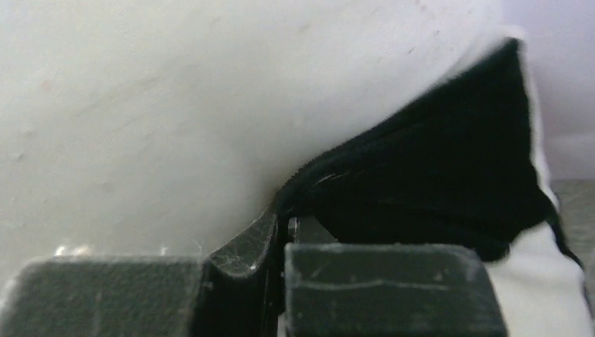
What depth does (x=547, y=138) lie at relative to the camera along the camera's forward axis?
56.8cm

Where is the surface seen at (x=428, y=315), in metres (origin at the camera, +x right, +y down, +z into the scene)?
(0.012, 0.014, 0.031)

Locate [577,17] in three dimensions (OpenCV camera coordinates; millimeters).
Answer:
(380, -205, 428)

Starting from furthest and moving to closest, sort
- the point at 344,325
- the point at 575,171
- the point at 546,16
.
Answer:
the point at 575,171 → the point at 546,16 → the point at 344,325

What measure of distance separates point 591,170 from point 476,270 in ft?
2.411

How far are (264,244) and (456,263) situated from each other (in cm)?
6.2

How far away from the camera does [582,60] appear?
0.460 metres

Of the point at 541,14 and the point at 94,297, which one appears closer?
the point at 94,297

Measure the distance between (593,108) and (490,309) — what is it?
2.146ft

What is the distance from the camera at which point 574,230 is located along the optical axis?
1.748ft

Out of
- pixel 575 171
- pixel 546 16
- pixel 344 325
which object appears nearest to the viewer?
pixel 344 325

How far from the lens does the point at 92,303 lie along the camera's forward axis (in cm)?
3.2

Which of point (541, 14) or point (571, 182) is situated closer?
point (541, 14)

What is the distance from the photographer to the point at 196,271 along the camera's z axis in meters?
0.034

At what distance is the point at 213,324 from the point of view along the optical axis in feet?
0.119

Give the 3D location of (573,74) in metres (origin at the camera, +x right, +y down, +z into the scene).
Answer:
(0.419, -0.142, 0.479)

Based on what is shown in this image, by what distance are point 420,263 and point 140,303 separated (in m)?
0.028

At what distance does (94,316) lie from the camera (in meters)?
0.031

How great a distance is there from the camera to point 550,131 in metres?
0.557

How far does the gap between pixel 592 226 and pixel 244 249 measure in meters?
0.666

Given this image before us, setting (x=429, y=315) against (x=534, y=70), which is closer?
(x=429, y=315)

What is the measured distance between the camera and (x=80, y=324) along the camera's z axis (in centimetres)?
3.1
